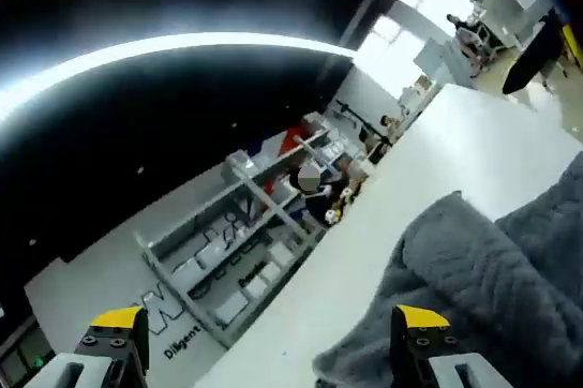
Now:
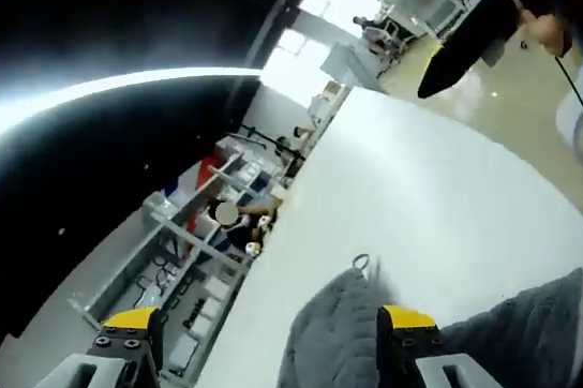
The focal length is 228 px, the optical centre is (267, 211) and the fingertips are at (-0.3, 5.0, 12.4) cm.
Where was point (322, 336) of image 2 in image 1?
[437, 230]
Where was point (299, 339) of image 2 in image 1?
[411, 240]
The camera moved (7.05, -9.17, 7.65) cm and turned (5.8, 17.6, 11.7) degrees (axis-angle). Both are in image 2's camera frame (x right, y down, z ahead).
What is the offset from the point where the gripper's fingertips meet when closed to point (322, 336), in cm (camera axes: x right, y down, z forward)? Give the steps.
In image 1: (437, 230)
Lens distortion: too large to triangulate
Depth by eye ≈ 19.4 cm
Right of the camera ≈ 5.3 cm
Down from the camera ≈ 12.2 cm
Offset = (right, down, depth) − fingertips = (5.3, 12.2, 19.4) − (-0.3, 5.0, 12.4) = (5.6, 7.2, 7.0) cm
Would the fingertips close on that exact spot? no
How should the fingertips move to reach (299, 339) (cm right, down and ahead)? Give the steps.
In image 1: (411, 240)
Lens distortion: too large to triangulate
Depth by eye ≈ 21.8 cm
Right of the camera ≈ 3.4 cm
Down from the camera ≈ 13.9 cm
Offset = (right, down, depth) − fingertips = (3.4, 13.9, 21.8) − (-0.3, 5.0, 12.4) = (3.7, 8.9, 9.4) cm
Would the fingertips close on that exact spot? no
